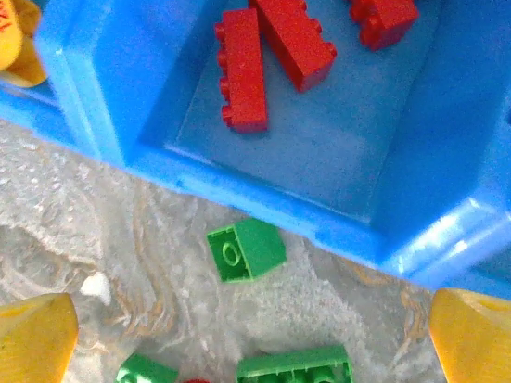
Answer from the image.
Input: The green lego at (247, 248): how wide?
Output: 0.040 m
Input: What's the spatial distance between the blue tray at (406, 164) and the red lego at (292, 34)?
Output: 0.092 m
